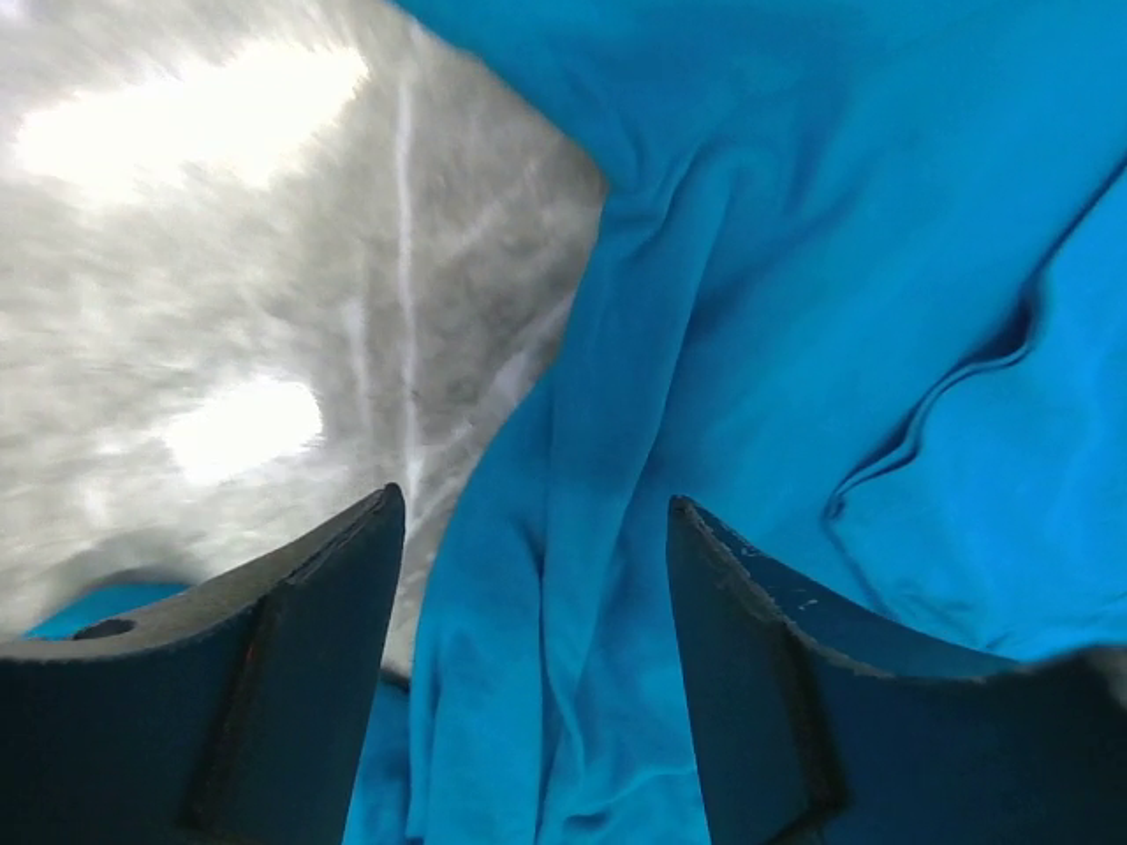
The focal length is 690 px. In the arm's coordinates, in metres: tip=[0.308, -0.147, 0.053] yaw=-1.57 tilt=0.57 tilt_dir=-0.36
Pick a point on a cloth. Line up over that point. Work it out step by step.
Cloth: pixel (851, 307)
Going straight down, the gripper lands at: (508, 444)
Gap right in the image: about 0.096 m
Gap up in the image: about 0.035 m
Image right, in the arm's axes = (cos(yaw), sin(yaw)) = (cos(-1.57), sin(-1.57)) = (0.001, -1.000)
Image up, in the arm's axes = (-sin(yaw), cos(yaw)) = (1.000, 0.001)
Move = gap right * image right + gap up * image up = 0.096 * (0.001, -1.000) + 0.035 * (1.000, 0.001) = (0.035, -0.096) m
Goal = tip + move = (0.308, -0.147) + (0.035, -0.096) = (0.343, -0.243) m
Length of the move = sqrt(0.035^2 + (-0.096)^2) = 0.102 m
Lined up before the move (within 0.02 m)? 0.102 >= 0.02, so no
